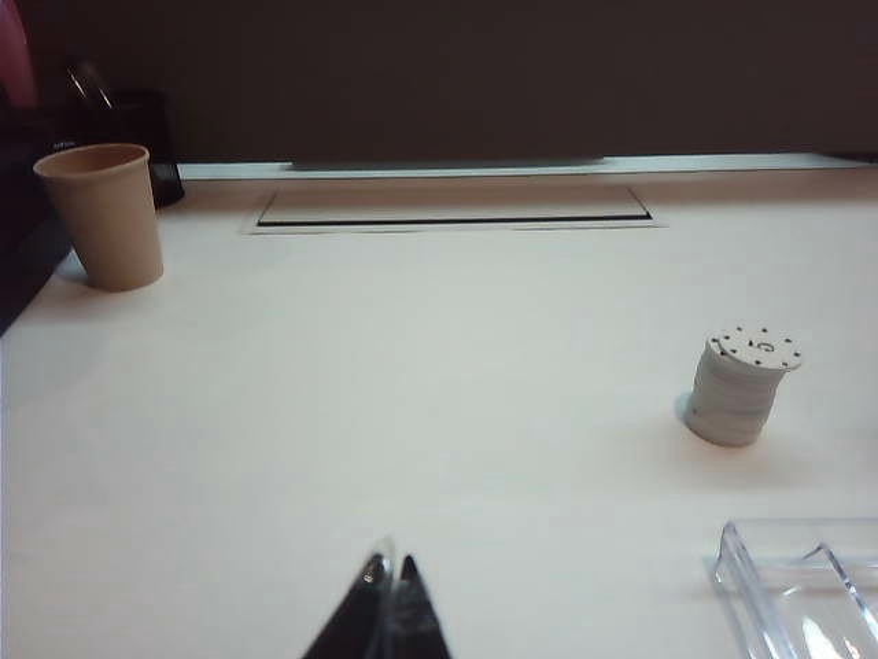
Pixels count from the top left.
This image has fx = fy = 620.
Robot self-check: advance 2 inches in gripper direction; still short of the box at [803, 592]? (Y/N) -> Y
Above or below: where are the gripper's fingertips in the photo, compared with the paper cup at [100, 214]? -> below
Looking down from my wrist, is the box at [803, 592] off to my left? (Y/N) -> N
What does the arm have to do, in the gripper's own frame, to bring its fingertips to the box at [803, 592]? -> right 5.9 inches, down 5.2 inches, forward 4.1 inches
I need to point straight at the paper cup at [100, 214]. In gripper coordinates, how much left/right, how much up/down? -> left 9.5 inches, down 2.5 inches
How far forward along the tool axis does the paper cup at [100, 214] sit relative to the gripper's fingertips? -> approximately 14.1 inches
